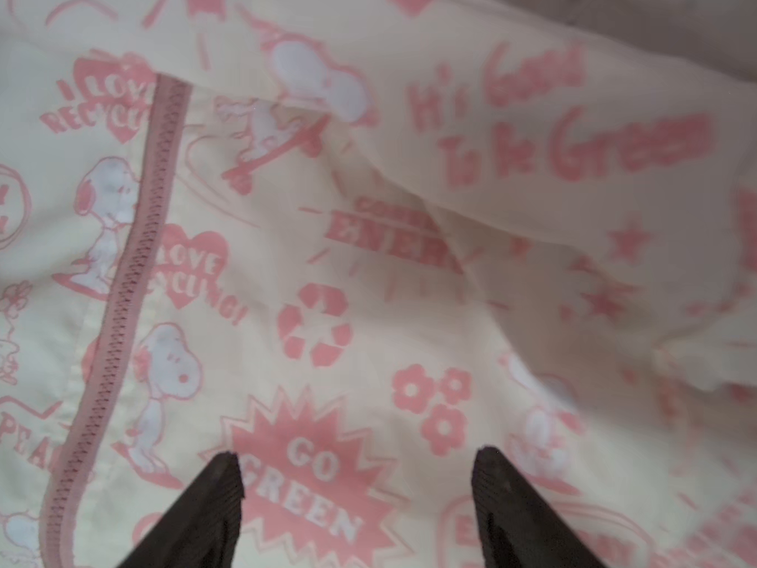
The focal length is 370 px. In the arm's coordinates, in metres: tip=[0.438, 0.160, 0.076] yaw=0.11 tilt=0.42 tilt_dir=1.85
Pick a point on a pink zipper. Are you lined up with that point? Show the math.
Pink zipper: pixel (73, 467)
Where the gripper would land: (363, 401)
Offset right in the picture ~ -0.120 m
Offset up in the picture ~ -0.028 m
Picture right, in the arm's axes = (cos(yaw), sin(yaw)) = (cos(0.11), sin(0.11)) = (0.994, 0.110)
Picture up, in the arm's axes = (-sin(yaw), cos(yaw)) = (-0.110, 0.994)
Move = offset right * picture right + offset up * picture up = -0.120 * (0.994, 0.110) + (-0.028) * (-0.110, 0.994) = (-0.116, -0.041) m
Target = tip + move = (0.438, 0.160) + (-0.116, -0.041) = (0.322, 0.119) m
Length of the move = sqrt((-0.116)**2 + (-0.041)**2) = 0.123 m
Lined up (within 0.02 m)? 0.123 >= 0.02, so no
